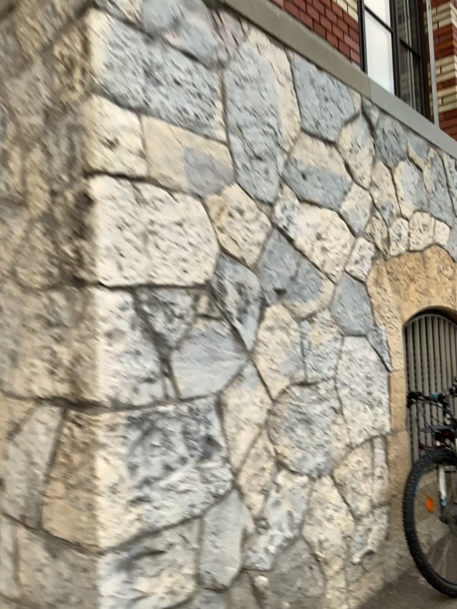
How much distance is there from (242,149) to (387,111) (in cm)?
151

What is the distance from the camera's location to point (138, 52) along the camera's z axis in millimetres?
1781

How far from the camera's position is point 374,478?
271 centimetres

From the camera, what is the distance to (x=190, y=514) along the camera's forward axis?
5.85 ft

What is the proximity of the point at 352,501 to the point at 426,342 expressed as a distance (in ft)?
4.29

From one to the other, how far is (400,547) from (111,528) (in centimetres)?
204

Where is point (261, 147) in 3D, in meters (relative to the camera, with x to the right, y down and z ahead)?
(0.15, -0.66, 2.24)

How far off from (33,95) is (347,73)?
5.86 feet

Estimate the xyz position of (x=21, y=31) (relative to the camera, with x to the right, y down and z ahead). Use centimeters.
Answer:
(-80, -104, 198)

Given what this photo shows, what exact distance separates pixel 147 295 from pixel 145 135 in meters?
0.55

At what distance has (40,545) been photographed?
1.72 m

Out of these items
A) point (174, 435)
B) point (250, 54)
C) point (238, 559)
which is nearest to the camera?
point (174, 435)

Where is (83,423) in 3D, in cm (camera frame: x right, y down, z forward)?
(-45, 39, 158)

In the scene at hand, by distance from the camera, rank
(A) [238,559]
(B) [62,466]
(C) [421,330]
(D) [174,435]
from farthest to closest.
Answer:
(C) [421,330]
(A) [238,559]
(D) [174,435]
(B) [62,466]

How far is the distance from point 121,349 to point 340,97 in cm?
195

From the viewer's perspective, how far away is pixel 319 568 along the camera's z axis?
2.31 metres

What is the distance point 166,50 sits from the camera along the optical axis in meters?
1.88

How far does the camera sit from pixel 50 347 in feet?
5.66

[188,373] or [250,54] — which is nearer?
[188,373]

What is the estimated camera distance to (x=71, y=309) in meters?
1.64

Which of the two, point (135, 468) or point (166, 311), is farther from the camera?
point (166, 311)

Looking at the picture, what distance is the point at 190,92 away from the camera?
6.38 feet
